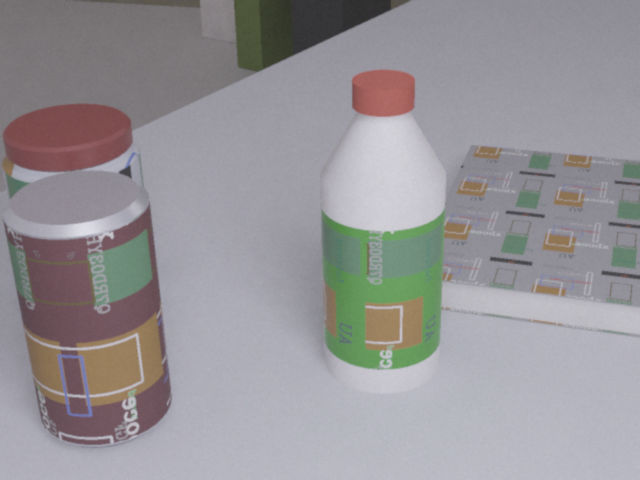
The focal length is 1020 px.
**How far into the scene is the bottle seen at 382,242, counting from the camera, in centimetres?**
49.0cm

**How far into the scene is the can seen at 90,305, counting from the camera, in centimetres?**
45.7cm

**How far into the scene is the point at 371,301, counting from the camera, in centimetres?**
50.6cm

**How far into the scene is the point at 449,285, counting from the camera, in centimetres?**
59.6cm

